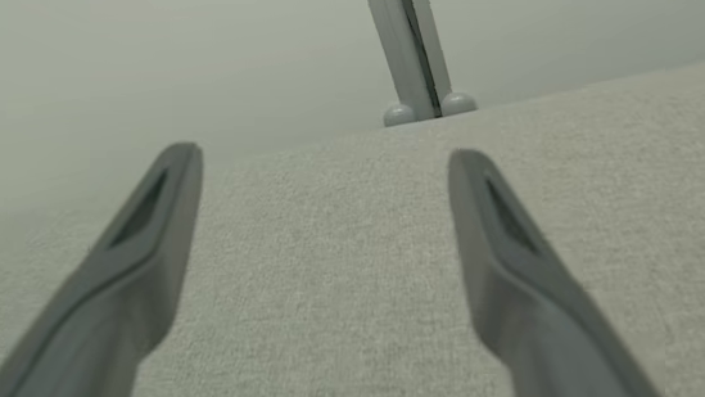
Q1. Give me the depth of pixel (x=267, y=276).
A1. Maybe 328 mm.

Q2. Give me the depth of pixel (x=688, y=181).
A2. Maybe 295 mm.

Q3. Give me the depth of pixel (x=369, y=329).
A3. Maybe 276 mm.

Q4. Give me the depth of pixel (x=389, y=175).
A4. Maybe 382 mm.

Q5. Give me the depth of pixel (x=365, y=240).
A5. Maybe 327 mm.

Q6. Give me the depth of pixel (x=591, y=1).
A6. Maybe 634 mm.

